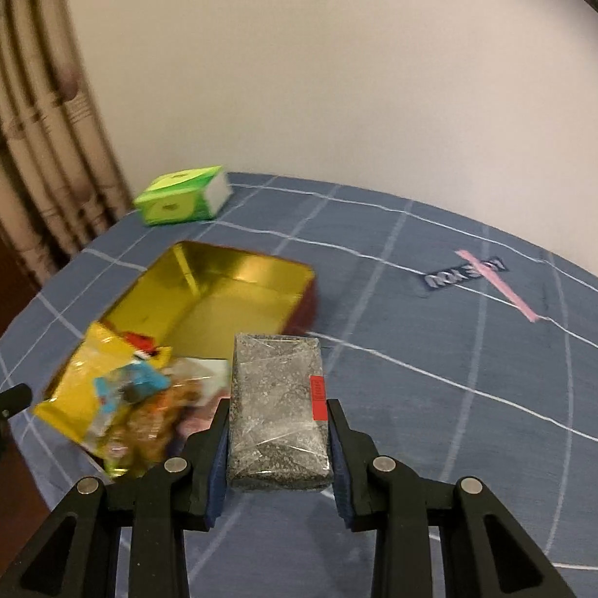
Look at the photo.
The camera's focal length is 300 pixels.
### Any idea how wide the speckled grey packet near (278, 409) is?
I'd say 3.3 cm.

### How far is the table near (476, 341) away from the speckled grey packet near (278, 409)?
My estimate is 23.6 cm.

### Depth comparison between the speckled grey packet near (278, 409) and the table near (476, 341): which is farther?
The farther one is the table.

